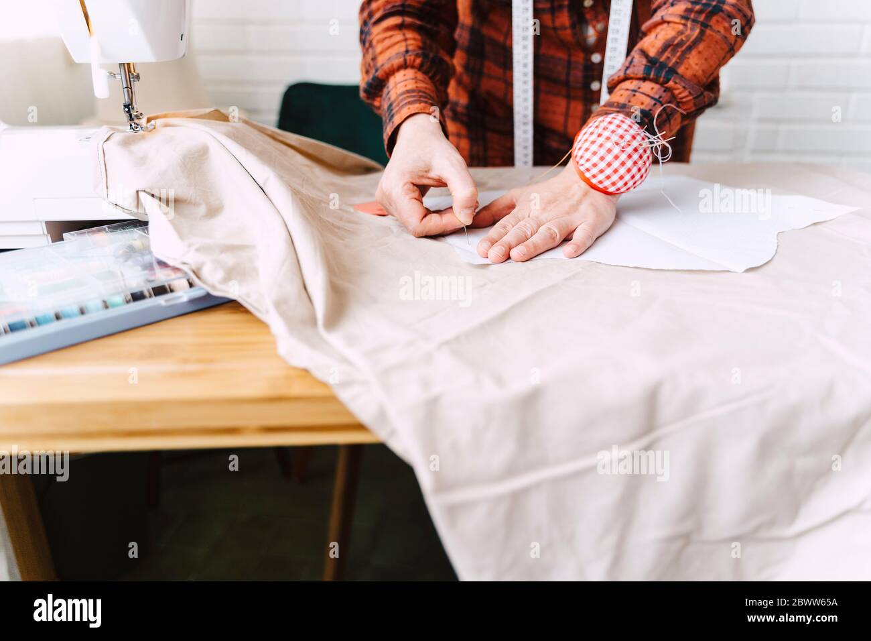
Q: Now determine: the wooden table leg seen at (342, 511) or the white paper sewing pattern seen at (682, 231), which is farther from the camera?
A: The wooden table leg.
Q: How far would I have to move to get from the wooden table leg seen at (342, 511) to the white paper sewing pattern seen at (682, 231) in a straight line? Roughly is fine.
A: 54 cm.
